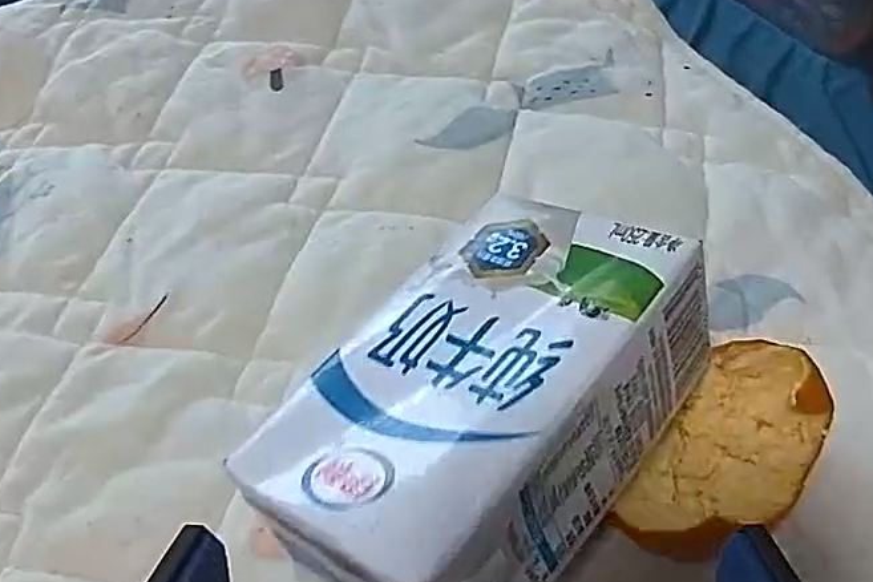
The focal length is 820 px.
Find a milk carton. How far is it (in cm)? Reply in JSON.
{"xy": [465, 439], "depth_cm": 16.1}
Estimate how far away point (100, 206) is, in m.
0.281
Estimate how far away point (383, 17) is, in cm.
34.6
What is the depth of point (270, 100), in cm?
31.3
